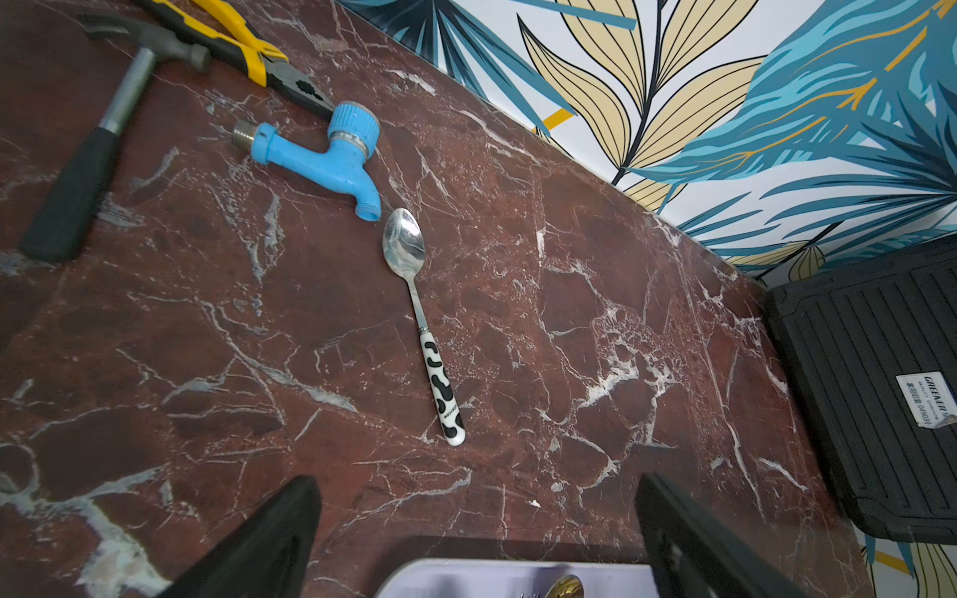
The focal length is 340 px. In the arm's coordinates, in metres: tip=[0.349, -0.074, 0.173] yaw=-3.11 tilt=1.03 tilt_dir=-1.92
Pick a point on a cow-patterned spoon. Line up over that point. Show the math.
Cow-patterned spoon: at (415, 289)
Where the gripper would land: (348, 477)
Error right in the picture ≈ 0.031 m
Error up in the picture ≈ 0.132 m
Picture right, in the arm's axes = (cos(yaw), sin(yaw)) = (cos(-3.11), sin(-3.11)) = (-1.000, -0.032)
Picture up, in the arm's axes = (-sin(yaw), cos(yaw)) = (0.032, -1.000)
Move = error right × picture right + error up × picture up = 0.031 × (-1.000, -0.032) + 0.132 × (0.032, -1.000) = (-0.027, -0.133) m
New position = tip + move = (0.349, -0.074) + (-0.027, -0.133) = (0.322, -0.207) m
Distance to move = √((-0.027)² + (-0.133)²) = 0.136 m
Lined up already (within 0.02 m)? 0.136 ≥ 0.02, so no
